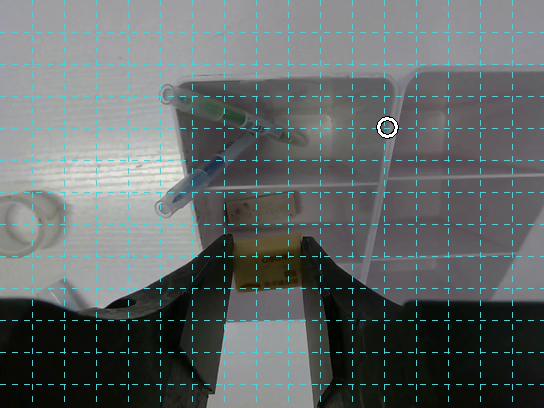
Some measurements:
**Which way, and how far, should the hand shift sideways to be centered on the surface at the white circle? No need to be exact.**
Right: 0.05 m.

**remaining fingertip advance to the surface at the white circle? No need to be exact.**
0.04 m.

